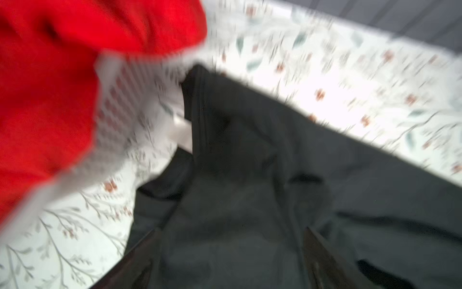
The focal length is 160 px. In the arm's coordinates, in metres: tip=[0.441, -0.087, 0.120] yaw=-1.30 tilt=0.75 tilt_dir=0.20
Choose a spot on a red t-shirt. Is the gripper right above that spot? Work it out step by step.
Red t-shirt: at (49, 75)
Going straight down, the gripper lands at: (224, 216)
Offset right in the image ≈ -0.088 m
Offset up in the image ≈ 0.075 m
Image right, in the arm's axes = (cos(yaw), sin(yaw)) = (cos(-1.30), sin(-1.30)) = (0.267, -0.964)
Image up, in the arm's axes = (-sin(yaw), cos(yaw)) = (0.964, 0.267)
Move = offset right * image right + offset up * image up = -0.088 * (0.267, -0.964) + 0.075 * (0.964, 0.267) = (0.049, 0.105) m
Target = tip + move = (0.441, -0.087) + (0.049, 0.105) = (0.490, 0.018) m
Distance to move = sqrt(0.049^2 + 0.105^2) = 0.116 m
Lined up (within 0.02 m)? 0.116 >= 0.02, so no
